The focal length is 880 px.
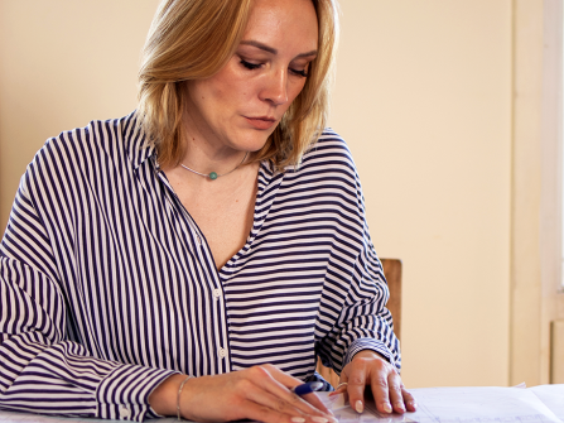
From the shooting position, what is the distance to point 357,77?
7.40ft

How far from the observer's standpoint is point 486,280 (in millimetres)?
2286

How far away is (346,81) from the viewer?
7.40ft

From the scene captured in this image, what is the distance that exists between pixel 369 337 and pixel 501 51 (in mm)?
1138

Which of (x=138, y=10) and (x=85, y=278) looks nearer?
(x=85, y=278)

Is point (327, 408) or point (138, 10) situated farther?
point (138, 10)

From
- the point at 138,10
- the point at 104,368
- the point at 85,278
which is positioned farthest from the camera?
the point at 138,10

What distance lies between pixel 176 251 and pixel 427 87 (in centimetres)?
111

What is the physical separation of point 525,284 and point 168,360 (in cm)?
121

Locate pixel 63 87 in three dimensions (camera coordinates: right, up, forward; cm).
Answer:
(-54, 31, 221)

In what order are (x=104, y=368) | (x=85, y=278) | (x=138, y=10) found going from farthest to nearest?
(x=138, y=10) > (x=85, y=278) > (x=104, y=368)

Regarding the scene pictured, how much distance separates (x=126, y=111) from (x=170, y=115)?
772mm

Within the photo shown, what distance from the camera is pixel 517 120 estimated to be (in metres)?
2.24

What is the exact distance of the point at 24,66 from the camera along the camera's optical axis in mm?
2203

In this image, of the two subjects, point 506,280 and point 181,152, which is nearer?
point 181,152

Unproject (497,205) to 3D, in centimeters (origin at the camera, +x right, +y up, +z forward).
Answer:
(56, 2, 228)

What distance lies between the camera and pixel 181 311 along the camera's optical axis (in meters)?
1.35

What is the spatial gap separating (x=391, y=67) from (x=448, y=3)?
0.21m

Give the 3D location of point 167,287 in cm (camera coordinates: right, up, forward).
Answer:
(-18, -12, 135)

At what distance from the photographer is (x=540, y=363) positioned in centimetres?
227

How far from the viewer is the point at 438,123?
7.42 feet

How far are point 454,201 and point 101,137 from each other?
1.13 m

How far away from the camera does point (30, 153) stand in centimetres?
223
